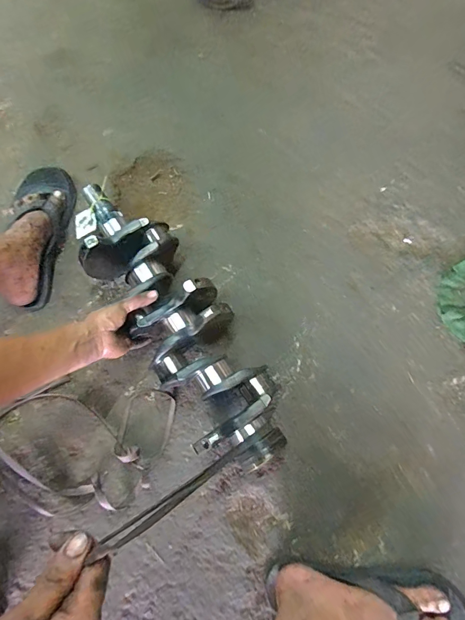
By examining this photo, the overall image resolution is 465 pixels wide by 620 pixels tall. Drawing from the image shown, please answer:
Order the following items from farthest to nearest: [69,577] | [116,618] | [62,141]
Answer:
[62,141] > [116,618] > [69,577]

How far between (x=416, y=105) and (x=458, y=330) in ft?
1.830

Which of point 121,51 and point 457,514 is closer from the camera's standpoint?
point 457,514

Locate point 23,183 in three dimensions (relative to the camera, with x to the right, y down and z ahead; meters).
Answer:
(-0.406, -0.245, 0.727)

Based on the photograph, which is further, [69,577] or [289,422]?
[289,422]

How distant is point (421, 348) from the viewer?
676 millimetres

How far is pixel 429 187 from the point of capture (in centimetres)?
78.9

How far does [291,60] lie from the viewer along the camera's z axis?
85.3 centimetres

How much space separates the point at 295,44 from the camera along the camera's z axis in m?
0.866

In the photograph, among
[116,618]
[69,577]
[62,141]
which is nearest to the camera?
[69,577]

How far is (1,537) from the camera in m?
0.593

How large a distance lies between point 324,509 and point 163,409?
31.1 cm

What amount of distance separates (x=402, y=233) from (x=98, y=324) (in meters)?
0.600

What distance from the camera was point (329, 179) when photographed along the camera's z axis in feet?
2.540

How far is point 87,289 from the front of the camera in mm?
704

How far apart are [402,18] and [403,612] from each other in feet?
3.859

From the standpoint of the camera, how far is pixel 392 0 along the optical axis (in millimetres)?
895

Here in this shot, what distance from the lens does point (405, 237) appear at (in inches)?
29.47

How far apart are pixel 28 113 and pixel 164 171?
13.32 inches

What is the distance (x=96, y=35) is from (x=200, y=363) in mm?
797

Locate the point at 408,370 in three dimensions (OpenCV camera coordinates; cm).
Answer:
(31.3, 10.7, 66.5)

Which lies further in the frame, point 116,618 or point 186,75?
point 186,75

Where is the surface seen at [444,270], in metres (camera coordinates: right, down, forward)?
(0.406, -0.076, 0.719)
